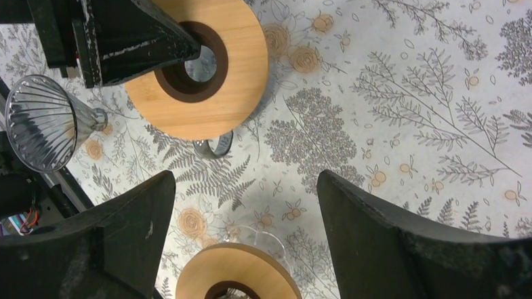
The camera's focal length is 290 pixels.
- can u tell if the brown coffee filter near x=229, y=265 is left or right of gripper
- Left.
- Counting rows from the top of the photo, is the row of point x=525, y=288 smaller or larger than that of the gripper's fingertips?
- Larger.
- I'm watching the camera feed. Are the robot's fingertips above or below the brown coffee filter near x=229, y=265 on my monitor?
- Above.
